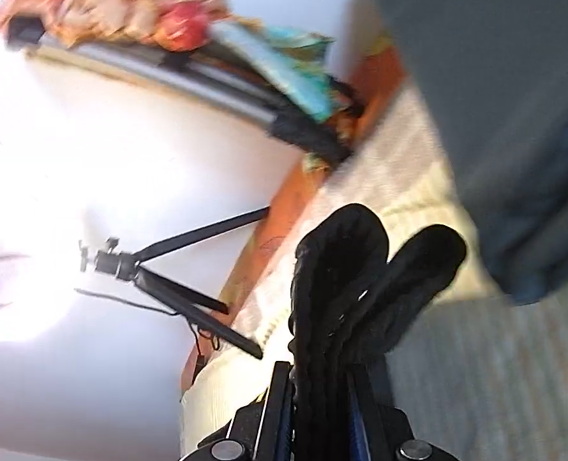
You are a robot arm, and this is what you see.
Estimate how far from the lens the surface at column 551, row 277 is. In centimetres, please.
I'd estimate 9.4 cm.
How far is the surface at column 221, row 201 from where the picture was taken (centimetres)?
Around 44.2 cm.
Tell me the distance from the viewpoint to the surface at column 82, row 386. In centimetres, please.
Somewhere near 77.4 cm.
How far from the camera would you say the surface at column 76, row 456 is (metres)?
It's 1.323 m away.
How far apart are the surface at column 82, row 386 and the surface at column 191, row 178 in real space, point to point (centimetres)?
roughly 65.8 cm
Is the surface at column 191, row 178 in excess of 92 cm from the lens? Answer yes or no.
No.
